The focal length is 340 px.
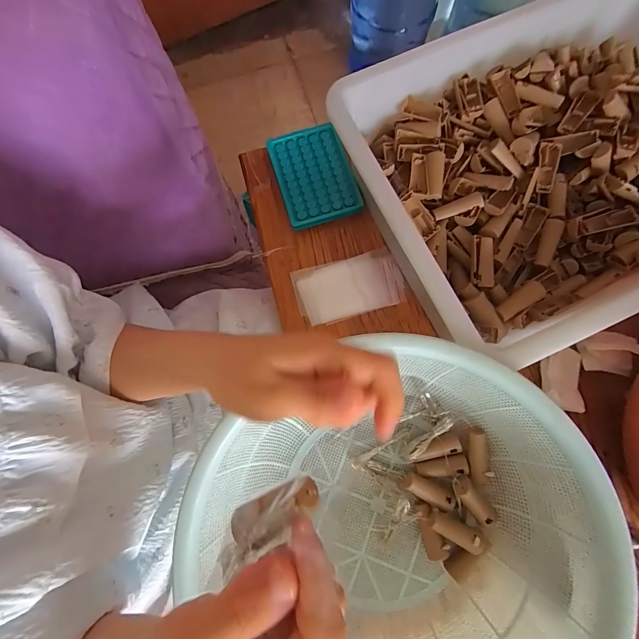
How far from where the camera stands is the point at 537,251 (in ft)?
1.152

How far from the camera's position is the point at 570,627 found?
0.858ft

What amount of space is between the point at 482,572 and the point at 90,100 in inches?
22.12

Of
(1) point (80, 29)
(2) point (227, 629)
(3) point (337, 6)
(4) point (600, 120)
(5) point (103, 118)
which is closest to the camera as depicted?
(2) point (227, 629)

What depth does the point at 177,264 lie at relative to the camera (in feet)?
1.680

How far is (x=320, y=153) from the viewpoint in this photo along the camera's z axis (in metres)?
0.439

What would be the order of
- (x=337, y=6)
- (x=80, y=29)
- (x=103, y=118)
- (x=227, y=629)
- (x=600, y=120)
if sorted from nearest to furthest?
(x=227, y=629) → (x=80, y=29) → (x=103, y=118) → (x=600, y=120) → (x=337, y=6)

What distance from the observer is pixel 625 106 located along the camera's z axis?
1.102 feet

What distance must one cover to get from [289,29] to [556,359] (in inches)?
52.96

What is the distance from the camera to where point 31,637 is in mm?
189

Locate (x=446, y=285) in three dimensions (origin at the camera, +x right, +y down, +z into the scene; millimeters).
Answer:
(109, -29, 287)

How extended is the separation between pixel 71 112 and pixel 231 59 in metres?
1.103

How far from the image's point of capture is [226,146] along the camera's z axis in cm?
119.3

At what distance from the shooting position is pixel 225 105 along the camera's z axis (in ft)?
3.706

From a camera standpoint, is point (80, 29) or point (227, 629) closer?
point (227, 629)

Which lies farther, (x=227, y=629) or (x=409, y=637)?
(x=409, y=637)

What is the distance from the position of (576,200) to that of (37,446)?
1.695 ft

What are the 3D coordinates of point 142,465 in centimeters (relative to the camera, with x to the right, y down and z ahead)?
(-15.2, 12.5, 28.8)

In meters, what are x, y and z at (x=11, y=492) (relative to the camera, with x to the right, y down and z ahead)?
(-0.179, 0.101, 0.195)

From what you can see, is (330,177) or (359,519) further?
(330,177)

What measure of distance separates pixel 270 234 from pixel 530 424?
0.349 meters

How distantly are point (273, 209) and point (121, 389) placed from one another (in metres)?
0.284

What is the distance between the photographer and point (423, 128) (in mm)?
363
